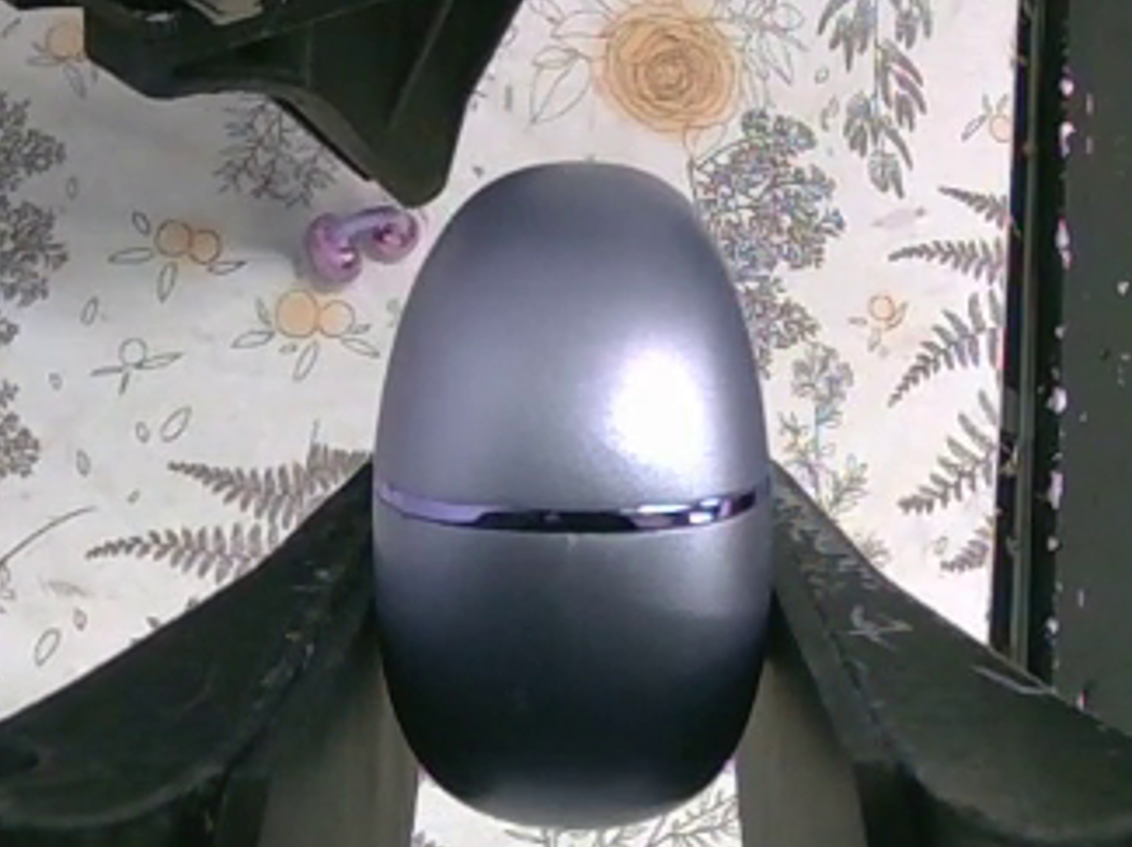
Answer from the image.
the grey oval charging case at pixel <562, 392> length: 4.6 cm
